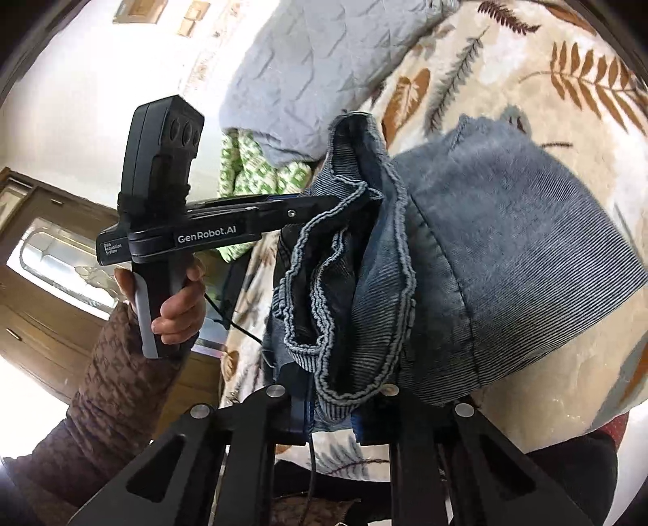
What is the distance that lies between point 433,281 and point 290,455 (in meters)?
0.312

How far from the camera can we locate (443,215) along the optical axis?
0.162 meters

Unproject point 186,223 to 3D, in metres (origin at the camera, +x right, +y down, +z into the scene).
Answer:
(-0.076, -0.029, 0.116)

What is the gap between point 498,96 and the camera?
0.159 meters

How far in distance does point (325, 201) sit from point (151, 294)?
0.144 meters

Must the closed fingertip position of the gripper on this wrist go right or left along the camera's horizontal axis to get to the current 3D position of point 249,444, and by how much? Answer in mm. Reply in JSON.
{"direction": "left", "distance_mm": 22}

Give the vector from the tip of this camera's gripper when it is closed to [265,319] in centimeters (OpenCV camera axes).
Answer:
(-13.8, 5.3, 39.4)

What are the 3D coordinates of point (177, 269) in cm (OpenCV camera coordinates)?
(-10.9, -0.6, 15.7)

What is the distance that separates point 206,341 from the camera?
0.991 meters

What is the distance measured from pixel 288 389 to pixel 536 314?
116 mm

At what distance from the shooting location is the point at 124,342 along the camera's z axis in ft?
0.594

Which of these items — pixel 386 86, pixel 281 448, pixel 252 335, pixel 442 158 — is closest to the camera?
pixel 442 158

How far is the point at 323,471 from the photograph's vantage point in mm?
234

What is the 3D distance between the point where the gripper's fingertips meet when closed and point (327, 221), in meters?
0.064

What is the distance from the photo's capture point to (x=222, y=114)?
21.37 inches

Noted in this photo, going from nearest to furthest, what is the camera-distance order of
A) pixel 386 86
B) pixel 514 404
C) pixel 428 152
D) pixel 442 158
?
pixel 514 404 → pixel 442 158 → pixel 428 152 → pixel 386 86

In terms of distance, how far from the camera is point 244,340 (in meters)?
0.613

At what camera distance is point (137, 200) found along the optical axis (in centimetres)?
11.2

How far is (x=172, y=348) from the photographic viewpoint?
0.178 m

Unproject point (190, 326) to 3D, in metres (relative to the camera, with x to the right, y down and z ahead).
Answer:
(-0.114, 0.041, 0.182)

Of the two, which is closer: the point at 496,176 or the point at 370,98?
the point at 496,176

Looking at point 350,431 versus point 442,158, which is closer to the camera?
point 442,158

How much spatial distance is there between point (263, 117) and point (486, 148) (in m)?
0.549

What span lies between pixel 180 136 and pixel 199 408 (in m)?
0.168

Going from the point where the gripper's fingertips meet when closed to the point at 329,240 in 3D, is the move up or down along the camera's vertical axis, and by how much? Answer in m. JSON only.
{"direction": "up", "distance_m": 0.054}

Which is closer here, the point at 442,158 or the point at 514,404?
the point at 514,404

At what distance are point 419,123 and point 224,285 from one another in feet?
2.642
